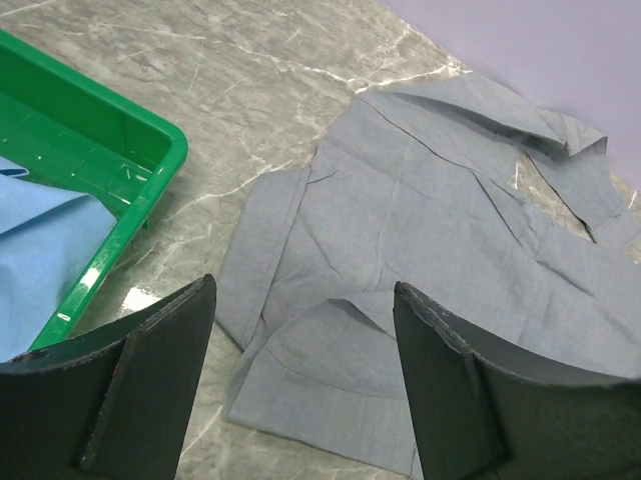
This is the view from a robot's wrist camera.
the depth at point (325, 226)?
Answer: about 0.350 m
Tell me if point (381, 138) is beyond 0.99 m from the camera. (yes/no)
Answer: no
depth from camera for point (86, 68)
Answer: about 0.330 m
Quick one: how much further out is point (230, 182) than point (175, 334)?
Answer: about 0.237 m
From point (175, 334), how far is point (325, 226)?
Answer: about 0.246 m
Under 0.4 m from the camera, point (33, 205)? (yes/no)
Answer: yes
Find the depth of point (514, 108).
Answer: about 0.517 m
